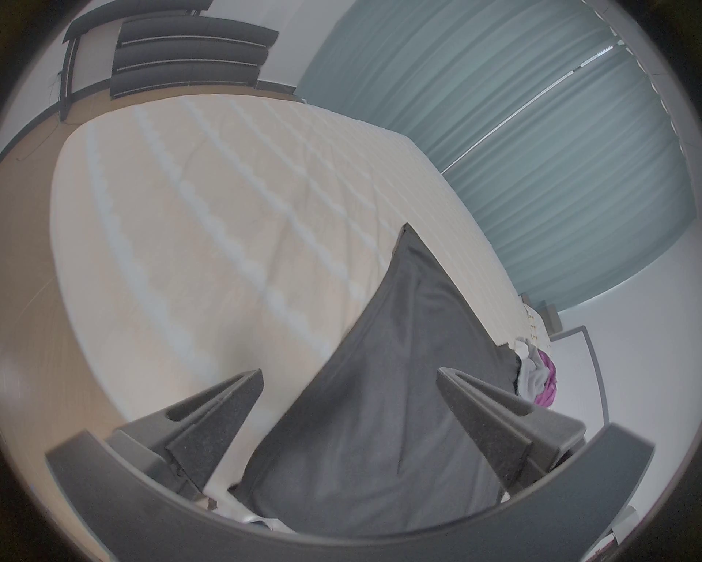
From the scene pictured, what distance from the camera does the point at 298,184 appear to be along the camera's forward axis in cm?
23.2

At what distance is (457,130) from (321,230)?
1.618 m

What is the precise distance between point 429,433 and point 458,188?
5.372ft

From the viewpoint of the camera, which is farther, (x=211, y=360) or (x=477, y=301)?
(x=477, y=301)

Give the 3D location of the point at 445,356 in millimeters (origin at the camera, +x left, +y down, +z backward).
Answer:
(-148, 117, -263)

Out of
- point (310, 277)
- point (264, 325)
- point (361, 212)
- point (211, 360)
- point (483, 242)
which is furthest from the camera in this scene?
point (483, 242)

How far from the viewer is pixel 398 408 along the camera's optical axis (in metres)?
0.175

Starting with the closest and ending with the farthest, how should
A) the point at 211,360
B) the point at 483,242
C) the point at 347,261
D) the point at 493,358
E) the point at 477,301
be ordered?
the point at 211,360 < the point at 347,261 < the point at 493,358 < the point at 477,301 < the point at 483,242

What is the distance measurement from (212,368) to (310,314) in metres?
0.092

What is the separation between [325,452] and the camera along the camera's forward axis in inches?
4.67

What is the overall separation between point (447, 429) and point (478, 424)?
23.0 cm

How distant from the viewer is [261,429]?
0.107 metres

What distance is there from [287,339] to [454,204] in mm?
973

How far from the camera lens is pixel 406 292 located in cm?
25.8

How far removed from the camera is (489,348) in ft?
1.259

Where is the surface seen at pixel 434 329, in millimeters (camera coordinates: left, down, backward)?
(-129, 75, -272)

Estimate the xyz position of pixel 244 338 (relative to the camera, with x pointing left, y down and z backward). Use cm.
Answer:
(8.0, 4.3, -12.8)

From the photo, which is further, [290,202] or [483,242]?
[483,242]

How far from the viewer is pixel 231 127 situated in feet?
0.660

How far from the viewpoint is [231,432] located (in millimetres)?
59

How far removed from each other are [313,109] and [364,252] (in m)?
0.454

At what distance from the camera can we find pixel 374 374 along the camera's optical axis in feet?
0.584

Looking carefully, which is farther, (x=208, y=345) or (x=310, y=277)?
(x=310, y=277)
